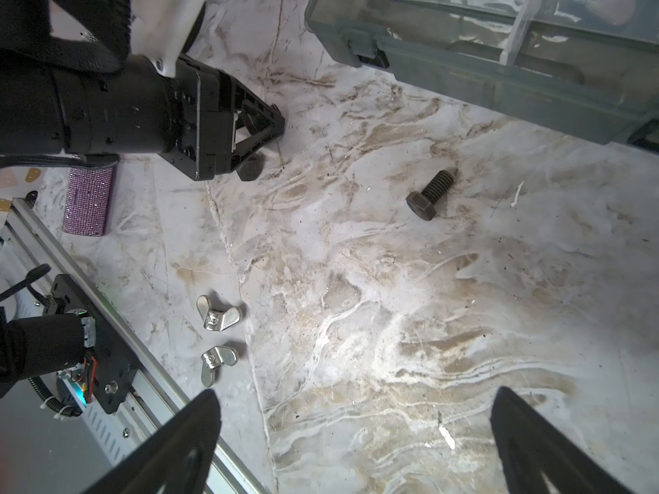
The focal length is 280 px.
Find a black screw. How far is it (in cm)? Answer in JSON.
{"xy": [421, 201], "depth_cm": 19.5}
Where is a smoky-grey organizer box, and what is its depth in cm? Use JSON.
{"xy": [635, 73], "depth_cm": 17.3}
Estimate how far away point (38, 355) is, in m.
0.298
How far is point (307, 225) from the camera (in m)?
0.254
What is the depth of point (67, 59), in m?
0.137
